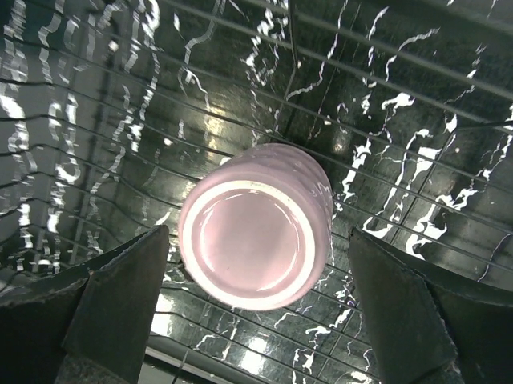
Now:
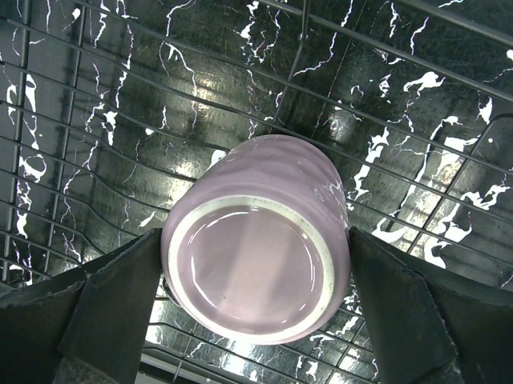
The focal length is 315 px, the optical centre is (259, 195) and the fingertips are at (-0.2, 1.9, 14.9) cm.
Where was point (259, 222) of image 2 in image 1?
[256, 203]
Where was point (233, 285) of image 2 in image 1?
[235, 256]
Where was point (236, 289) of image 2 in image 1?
[237, 260]
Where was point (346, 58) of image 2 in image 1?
[333, 82]
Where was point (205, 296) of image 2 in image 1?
[212, 266]
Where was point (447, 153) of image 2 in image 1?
[421, 160]
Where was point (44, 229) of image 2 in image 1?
[72, 226]
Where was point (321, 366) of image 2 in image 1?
[316, 358]
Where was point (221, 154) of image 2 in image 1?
[228, 159]
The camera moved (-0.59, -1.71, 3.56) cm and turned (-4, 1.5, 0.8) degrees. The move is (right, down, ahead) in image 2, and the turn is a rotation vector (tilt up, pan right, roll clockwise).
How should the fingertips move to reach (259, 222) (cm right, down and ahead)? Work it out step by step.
Match in image 1: (256, 203)
Lens distortion: small
With the camera's turn undone = (256, 203) rotated by (4, -1.5, -0.8) degrees = (248, 181)
Parallax in y = 181 - 222 = -41 px
Pixels from centre = 181 - 195 = -14 px
Depth = (focal length · move down - pixels from centre · move ahead) / parallax = (315 · (-1.71) - (-14) · 3.56) / (-41) = (-538.65 - (-49.84)) / (-41) = -488.81 / (-41) = 11.9 cm
Right of the camera = (x - centre x) · depth / focal length = (259 - 259) · 11.9 / 315 = 0.0 cm
Down from the camera = (y - centre y) · depth / focal length = (222 - 195) · 11.9 / 315 = 1.0 cm
Offset = (right, down, depth) - fingertips = (0.0, 1.0, 11.9) - (-0.2, 1.9, 14.9) = (0.2, -0.9, -3.0) cm
Would closing now pinch that exact spot? no
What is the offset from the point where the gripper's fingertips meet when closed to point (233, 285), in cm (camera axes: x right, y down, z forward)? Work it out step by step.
Match in image 1: (235, 256)
Lens distortion: small
With the camera's turn undone = (235, 256) rotated by (4, -1.5, -0.8) degrees = (228, 234)
Parallax in y = 234 - 285 = -51 px
Pixels from centre = 234 - 195 = 39 px
Depth = (focal length · move down - pixels from centre · move ahead) / parallax = (315 · (-1.71) - 39 · 3.56) / (-51) = (-538.65 - 138.84) / (-51) = -677.49 / (-51) = 13.3 cm
Right of the camera = (x - centre x) · depth / focal length = (233 - 259) · 13.3 / 315 = -1.1 cm
Down from the camera = (y - centre y) · depth / focal length = (285 - 195) · 13.3 / 315 = 3.8 cm
Offset = (right, down, depth) - fingertips = (-1.1, 3.8, 13.3) - (-0.2, 1.9, 14.9) = (-0.9, 1.9, -1.6) cm
Would closing now pinch that exact spot? yes
